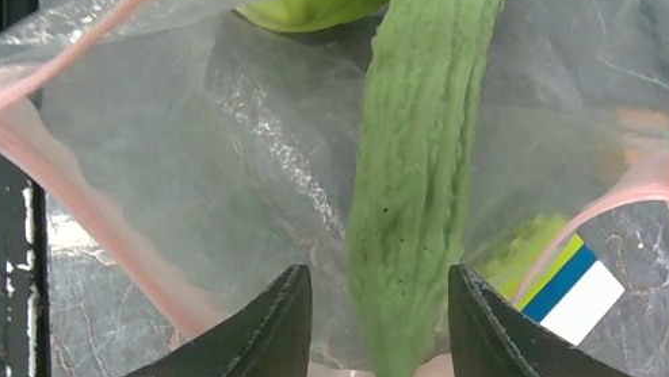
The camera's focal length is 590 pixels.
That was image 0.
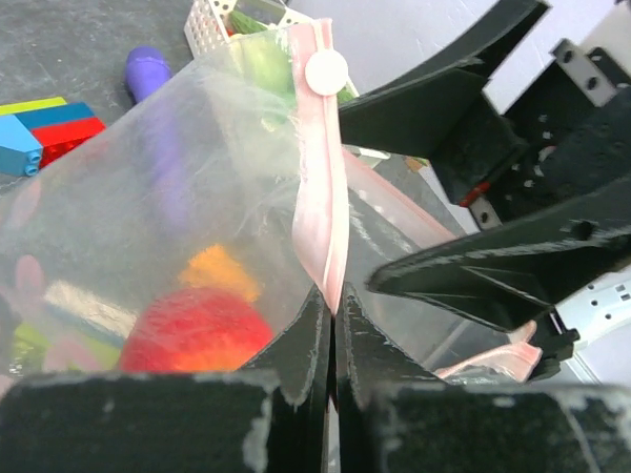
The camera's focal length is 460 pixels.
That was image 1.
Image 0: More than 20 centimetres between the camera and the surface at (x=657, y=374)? Yes.
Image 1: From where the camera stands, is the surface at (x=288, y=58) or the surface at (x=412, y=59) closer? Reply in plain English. Should be the surface at (x=288, y=58).
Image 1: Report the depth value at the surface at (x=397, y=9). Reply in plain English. I'd estimate 81.2 centimetres.
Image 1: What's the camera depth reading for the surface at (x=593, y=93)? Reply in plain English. The camera is 19.0 centimetres from the surface at (x=593, y=93).
